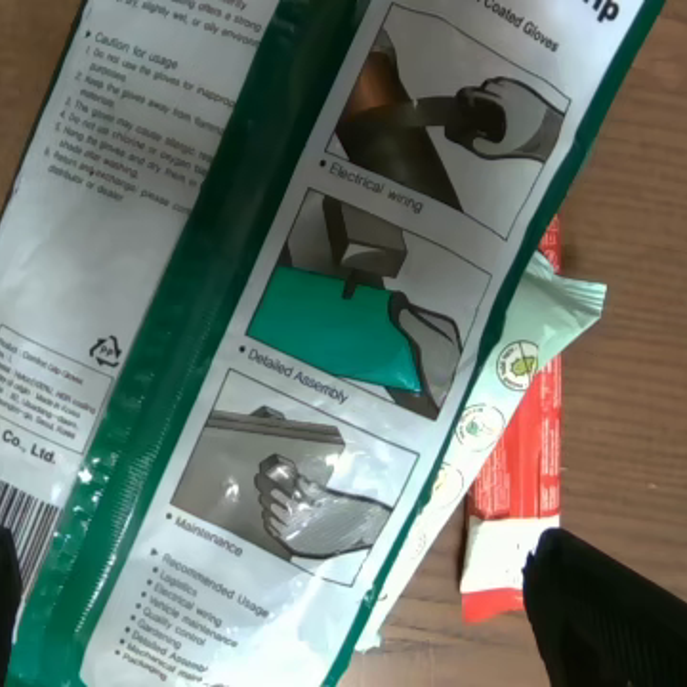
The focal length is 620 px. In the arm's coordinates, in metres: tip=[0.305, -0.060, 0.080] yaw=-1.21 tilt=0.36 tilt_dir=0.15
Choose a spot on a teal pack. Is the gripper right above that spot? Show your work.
Teal pack: pixel (189, 420)
Spot straight below the gripper: (245, 457)
Gap right in the picture ~ -0.014 m
Gap up in the picture ~ 0.009 m
Picture right, in the arm's axes = (cos(yaw), sin(yaw)) = (cos(-1.21), sin(-1.21)) = (0.353, -0.936)
Picture up, in the arm's axes = (-sin(yaw), cos(yaw)) = (0.936, 0.353)
Move = gap right * picture right + gap up * picture up = -0.014 * (0.353, -0.936) + 0.009 * (0.936, 0.353) = (0.003, 0.016) m
Target = tip + move = (0.305, -0.060) + (0.003, 0.016) = (0.308, -0.044) m
Distance to move = sqrt(0.003**2 + 0.016**2) = 0.016 m
Lined up (within 0.02 m)? 0.016 < 0.02, so yes
